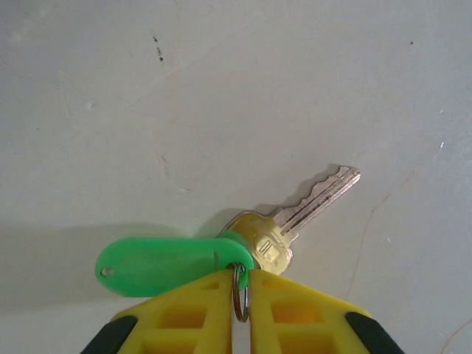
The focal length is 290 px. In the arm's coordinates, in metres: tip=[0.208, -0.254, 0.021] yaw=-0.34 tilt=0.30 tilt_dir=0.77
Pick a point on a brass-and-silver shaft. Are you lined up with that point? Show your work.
Brass-and-silver shaft: at (313, 202)
Going straight down, the gripper lands at: (241, 284)
Offset right in the image ≈ 0.025 m
Offset up in the image ≈ 0.025 m
Image right, in the arm's axes = (cos(yaw), sin(yaw)) = (cos(-0.34), sin(-0.34)) = (0.943, -0.333)
Image up, in the arm's axes = (-sin(yaw), cos(yaw)) = (0.333, 0.943)
Move = offset right · image right + offset up · image up = 0.025 · (0.943, -0.333) + 0.025 · (0.333, 0.943) = (0.032, 0.015) m
Goal = tip + move = (0.208, -0.254) + (0.032, 0.015) = (0.240, -0.239) m
Length of the move = √(0.032² + 0.015²) = 0.035 m
Lined up (within 0.02 m)? 0.035 ≥ 0.02, so no
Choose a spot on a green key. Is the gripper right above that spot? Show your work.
Green key: at (169, 265)
Going straight down, the gripper lands at: (241, 284)
Offset right in the image ≈ -0.022 m
Offset up in the image ≈ 0.008 m
Image right, in the arm's axes = (cos(yaw), sin(yaw)) = (cos(-0.34), sin(-0.34)) = (0.943, -0.333)
Image up, in the arm's axes = (-sin(yaw), cos(yaw)) = (0.333, 0.943)
Move = offset right · image right + offset up · image up = -0.022 · (0.943, -0.333) + 0.008 · (0.333, 0.943) = (-0.018, 0.015) m
Goal = tip + move = (0.208, -0.254) + (-0.018, 0.015) = (0.190, -0.239) m
Length of the move = √((-0.018)² + 0.015²) = 0.023 m
Lined up (within 0.02 m)? 0.023 ≥ 0.02, so no
